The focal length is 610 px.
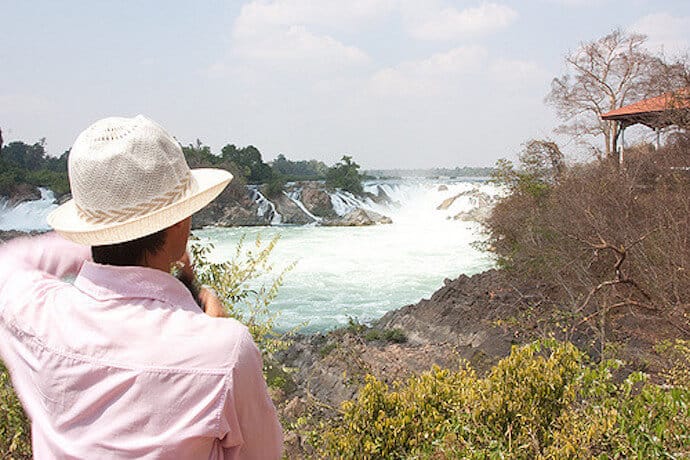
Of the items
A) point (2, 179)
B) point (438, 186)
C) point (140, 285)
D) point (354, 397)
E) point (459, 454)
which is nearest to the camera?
point (140, 285)

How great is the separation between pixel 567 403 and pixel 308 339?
778cm

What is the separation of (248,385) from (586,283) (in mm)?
8530

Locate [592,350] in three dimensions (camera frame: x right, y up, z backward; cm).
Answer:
(305, -149, -756)

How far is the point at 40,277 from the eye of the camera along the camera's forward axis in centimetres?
91

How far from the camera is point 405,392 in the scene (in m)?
2.35

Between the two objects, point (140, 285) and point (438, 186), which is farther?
point (438, 186)

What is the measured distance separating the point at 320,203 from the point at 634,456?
25.3m

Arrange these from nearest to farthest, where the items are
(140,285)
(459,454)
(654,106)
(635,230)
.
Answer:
(140,285) → (459,454) → (635,230) → (654,106)

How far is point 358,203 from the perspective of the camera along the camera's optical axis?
27875mm

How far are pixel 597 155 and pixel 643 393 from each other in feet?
40.7

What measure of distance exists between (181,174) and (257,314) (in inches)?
74.2

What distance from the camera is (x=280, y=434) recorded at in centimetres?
83

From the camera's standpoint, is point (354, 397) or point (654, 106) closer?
point (354, 397)

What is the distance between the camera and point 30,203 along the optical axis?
22859 millimetres

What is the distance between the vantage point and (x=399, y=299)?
41.5 feet

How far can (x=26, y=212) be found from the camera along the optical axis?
74.0ft

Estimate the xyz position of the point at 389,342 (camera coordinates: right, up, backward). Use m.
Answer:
(0.70, -1.76, -9.60)

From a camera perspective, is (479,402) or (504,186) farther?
(504,186)

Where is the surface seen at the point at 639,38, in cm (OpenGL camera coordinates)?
(689, 448, -1435)

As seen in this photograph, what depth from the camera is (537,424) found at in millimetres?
2047

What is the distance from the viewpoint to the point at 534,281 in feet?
33.1

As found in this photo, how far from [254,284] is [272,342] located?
24.0ft
